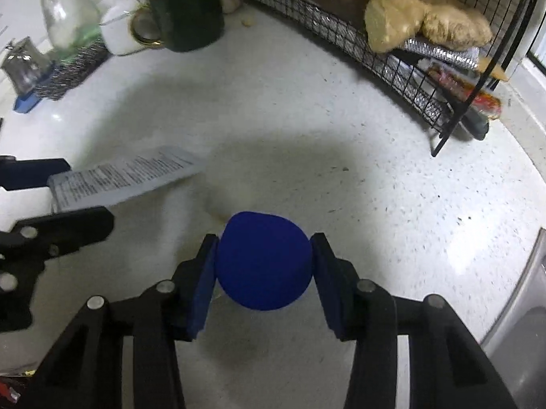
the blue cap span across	41 mm
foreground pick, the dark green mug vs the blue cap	the blue cap
